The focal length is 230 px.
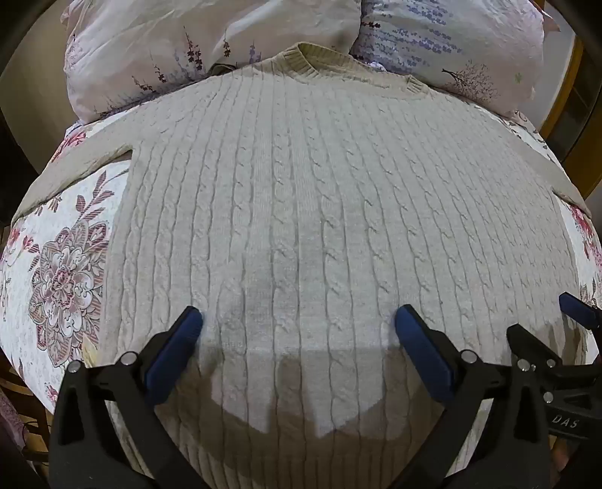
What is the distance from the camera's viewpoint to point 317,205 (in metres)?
0.145

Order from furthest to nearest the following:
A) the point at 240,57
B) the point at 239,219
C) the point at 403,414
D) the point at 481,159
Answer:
the point at 240,57 → the point at 481,159 → the point at 239,219 → the point at 403,414

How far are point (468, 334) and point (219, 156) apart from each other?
0.218m

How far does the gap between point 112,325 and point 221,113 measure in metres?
0.216

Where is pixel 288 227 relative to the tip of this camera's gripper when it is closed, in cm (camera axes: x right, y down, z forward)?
(-0.8, -4.6, 0.6)

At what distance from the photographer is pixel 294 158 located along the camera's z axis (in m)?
0.167

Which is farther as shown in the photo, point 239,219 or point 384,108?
point 384,108

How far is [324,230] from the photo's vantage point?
13.6cm

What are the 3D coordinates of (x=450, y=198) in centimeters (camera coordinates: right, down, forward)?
(11.6, -3.7, 15.1)

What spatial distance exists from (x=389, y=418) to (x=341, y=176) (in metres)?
0.154

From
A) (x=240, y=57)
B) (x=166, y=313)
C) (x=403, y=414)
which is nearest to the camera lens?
(x=403, y=414)

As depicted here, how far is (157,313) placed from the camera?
110mm

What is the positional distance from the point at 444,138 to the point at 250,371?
0.877 feet

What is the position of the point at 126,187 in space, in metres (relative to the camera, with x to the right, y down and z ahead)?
(-0.153, -0.052, 0.155)

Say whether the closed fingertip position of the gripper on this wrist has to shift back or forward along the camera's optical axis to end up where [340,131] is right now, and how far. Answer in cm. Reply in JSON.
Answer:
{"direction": "forward", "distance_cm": 5.5}

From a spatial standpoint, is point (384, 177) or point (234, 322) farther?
point (384, 177)

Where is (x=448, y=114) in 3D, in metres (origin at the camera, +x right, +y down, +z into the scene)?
(0.196, -0.177, 0.226)

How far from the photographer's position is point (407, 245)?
0.431ft

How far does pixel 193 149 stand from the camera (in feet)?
0.576

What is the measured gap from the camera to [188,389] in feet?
0.303

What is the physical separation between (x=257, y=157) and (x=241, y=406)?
166mm

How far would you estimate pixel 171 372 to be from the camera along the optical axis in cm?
7.4

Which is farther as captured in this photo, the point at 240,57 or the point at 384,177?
the point at 240,57

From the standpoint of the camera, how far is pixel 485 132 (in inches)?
8.44

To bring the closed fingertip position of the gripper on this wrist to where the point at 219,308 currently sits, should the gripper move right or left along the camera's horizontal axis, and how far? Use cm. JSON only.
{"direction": "left", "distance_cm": 4.3}

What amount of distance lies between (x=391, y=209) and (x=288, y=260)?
7.6cm

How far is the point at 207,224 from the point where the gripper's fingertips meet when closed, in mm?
77
